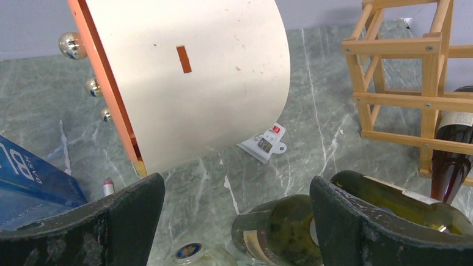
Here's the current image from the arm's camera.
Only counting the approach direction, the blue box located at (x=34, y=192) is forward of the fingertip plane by 3.0 cm.
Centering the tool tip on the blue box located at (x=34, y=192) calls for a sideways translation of 17.8 cm left.
